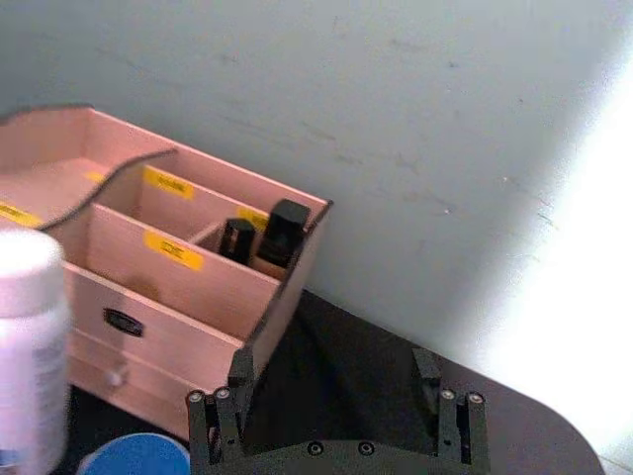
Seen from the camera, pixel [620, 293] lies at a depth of 38.7 centimetres.
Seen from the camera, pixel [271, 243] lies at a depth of 29.4 centimetres.
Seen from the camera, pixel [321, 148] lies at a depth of 42.3 centimetres.
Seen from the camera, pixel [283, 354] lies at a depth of 36.5 centimetres.
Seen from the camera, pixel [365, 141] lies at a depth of 40.6 centimetres.
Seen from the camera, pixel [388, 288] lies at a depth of 45.7 centimetres.
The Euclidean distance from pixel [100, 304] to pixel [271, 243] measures 12.1 centimetres.
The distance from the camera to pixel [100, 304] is 25.1 centimetres.
